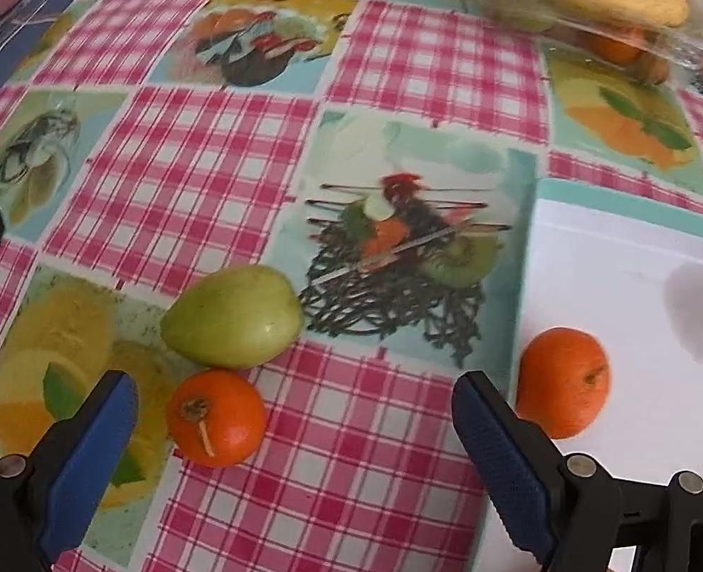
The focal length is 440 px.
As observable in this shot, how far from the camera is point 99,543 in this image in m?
0.14

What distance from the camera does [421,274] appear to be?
185mm

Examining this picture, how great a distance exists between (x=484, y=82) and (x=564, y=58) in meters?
0.08

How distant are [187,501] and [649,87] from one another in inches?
14.20

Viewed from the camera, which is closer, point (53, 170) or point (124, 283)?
point (124, 283)

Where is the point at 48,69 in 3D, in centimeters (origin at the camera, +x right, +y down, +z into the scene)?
(-23.8, -17.3, 25.4)

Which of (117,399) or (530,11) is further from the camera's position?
(530,11)

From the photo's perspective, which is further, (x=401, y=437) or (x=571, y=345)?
(x=401, y=437)

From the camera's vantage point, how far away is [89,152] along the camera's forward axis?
0.712 ft

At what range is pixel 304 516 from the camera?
5.81 inches

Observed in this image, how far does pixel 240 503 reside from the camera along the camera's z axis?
5.88 inches

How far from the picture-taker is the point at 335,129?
21.3 cm

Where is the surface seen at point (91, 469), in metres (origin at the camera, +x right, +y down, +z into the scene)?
(-0.053, 0.040, 0.074)

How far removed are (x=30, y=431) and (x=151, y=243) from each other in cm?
11.1

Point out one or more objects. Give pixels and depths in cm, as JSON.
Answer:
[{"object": "checked tablecloth", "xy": [221, 165], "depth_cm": 20.9}, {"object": "green pear-ish fruit", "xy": [233, 318], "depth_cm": 14.5}, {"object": "tangerine", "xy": [217, 417], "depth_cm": 13.4}]

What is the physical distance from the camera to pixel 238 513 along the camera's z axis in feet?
0.48

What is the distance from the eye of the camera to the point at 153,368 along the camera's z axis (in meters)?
0.17

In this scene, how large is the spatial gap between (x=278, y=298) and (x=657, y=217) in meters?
0.17
